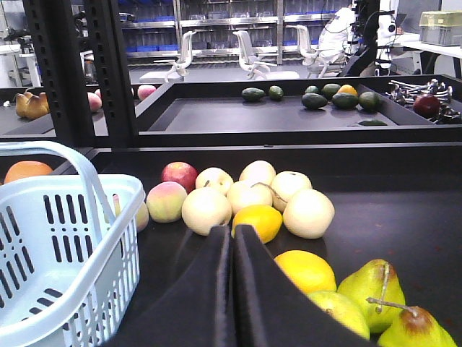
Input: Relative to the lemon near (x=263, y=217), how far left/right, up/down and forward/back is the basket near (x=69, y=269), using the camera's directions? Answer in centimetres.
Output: left: 29.2; down: 7.2; back: 3.1
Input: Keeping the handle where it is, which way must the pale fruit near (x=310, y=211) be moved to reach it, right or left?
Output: left
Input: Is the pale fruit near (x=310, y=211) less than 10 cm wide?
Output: Yep.
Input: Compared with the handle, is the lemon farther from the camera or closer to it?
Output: farther
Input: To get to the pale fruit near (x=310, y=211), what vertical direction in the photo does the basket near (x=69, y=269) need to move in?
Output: up
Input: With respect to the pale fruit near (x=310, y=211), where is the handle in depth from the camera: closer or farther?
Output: closer
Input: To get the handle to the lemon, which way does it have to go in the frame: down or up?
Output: down
